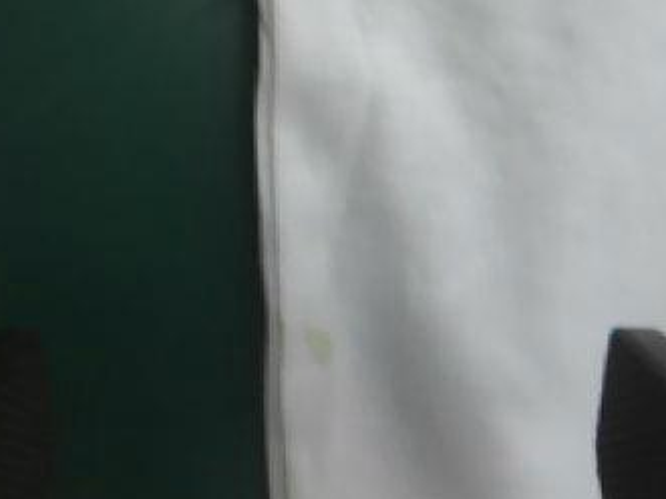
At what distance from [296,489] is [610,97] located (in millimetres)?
85

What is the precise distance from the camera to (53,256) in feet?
0.522

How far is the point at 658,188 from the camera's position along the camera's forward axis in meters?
0.173

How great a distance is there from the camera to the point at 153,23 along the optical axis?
0.514ft

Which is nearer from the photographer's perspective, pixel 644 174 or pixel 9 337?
pixel 9 337

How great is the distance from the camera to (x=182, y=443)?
0.547ft

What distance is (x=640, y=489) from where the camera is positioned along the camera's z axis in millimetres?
111

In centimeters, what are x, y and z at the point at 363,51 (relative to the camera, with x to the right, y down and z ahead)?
(0.5, -3.3, 16.3)

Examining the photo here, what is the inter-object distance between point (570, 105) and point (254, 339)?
0.067 metres

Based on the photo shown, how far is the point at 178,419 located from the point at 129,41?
62 millimetres

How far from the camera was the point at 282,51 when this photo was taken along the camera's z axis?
160 millimetres

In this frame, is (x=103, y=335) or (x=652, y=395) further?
(x=103, y=335)

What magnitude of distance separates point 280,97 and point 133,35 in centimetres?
2.6

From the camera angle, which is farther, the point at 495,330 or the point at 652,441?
the point at 495,330

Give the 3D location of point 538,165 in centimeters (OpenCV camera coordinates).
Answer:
(3.5, -1.4, 17.0)

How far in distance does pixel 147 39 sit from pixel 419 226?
0.054 meters

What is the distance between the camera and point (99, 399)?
0.163 meters

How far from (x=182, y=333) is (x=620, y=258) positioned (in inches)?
2.98

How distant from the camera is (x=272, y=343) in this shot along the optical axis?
0.544ft

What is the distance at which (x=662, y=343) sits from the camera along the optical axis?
11.4 cm

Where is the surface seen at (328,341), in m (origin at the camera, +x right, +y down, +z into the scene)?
(-0.001, 0.015, 0.168)
